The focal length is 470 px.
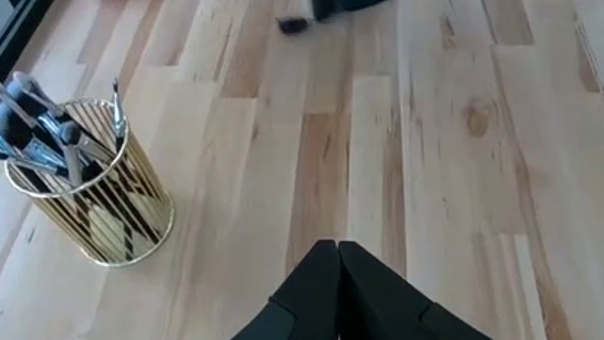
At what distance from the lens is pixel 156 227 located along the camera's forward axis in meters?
0.357

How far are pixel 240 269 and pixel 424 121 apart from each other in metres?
0.205

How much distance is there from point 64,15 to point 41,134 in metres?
0.319

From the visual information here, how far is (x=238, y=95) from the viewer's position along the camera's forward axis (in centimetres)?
45.5

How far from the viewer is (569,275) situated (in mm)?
323

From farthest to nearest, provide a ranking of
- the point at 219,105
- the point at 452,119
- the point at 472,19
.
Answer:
the point at 472,19 → the point at 219,105 → the point at 452,119

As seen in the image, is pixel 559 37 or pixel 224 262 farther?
pixel 559 37

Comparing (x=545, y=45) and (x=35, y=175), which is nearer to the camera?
(x=35, y=175)

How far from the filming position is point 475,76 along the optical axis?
0.443 meters

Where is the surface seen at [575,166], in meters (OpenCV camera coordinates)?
(0.220, -0.003, 0.376)

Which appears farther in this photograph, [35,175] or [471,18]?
[471,18]

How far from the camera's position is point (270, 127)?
42.7 centimetres

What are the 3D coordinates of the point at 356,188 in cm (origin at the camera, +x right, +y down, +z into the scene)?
(4.4, 1.5, 38.1)

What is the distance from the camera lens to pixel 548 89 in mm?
427

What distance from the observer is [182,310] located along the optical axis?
13.08 inches

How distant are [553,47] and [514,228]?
0.704 feet

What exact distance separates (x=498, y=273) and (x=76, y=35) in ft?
1.628

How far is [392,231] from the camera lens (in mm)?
355

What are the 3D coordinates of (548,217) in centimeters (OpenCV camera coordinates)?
(18.5, 3.6, 35.1)

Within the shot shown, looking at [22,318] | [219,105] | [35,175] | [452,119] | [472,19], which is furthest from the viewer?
[472,19]

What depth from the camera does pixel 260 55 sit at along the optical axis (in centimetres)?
48.5

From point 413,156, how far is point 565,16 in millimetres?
245

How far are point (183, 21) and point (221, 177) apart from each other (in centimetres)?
22.7
